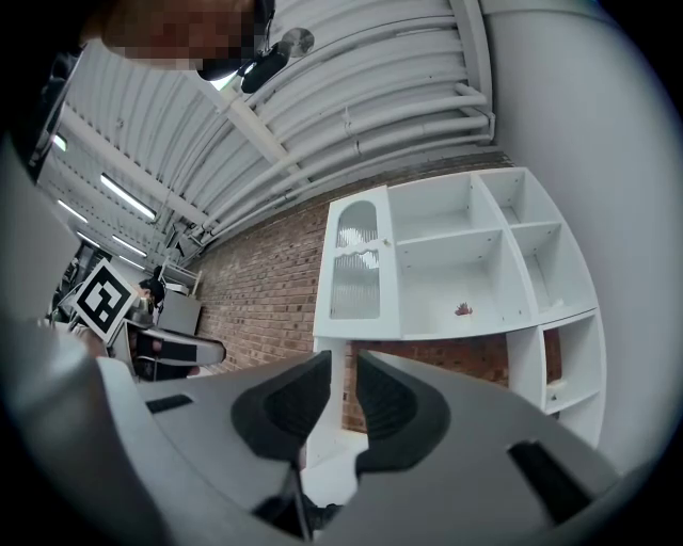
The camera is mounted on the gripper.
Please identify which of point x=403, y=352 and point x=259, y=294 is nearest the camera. point x=403, y=352
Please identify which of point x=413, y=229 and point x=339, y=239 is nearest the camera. point x=339, y=239
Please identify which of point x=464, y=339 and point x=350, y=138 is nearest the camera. point x=464, y=339
